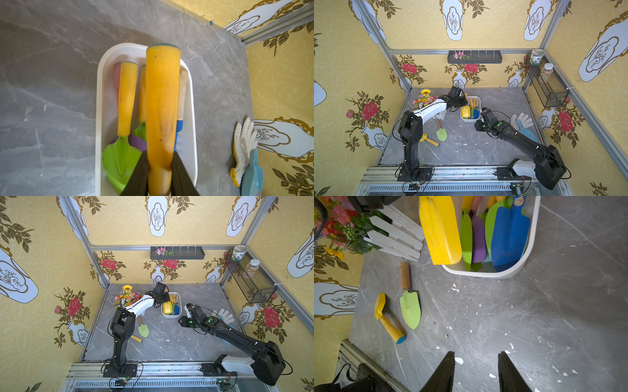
Question: How far is the blue shovel at [509, 238] laterally from where the fingertips are?
(1) right: 5.7cm
(2) left: 5.7cm
Answer: 1

Question: From fingertips to the purple shovel at [478, 238], what's the distance?
(1) 10.0cm
(2) 64.6cm
(3) 34.6cm
(4) 18.6cm
Answer: 4

Question: Tell me the along-axis distance from the gripper's tips to the blue shovel at [509, 238].
(1) 47.8cm
(2) 88.6cm
(3) 13.9cm
(4) 25.8cm
Answer: 3

Question: Quick one: in the hand's frame, is the blue shovel at [509, 238] up or down from the tool line, and how far?
(1) up: 8.4cm
(2) down: 8.4cm
Answer: 1

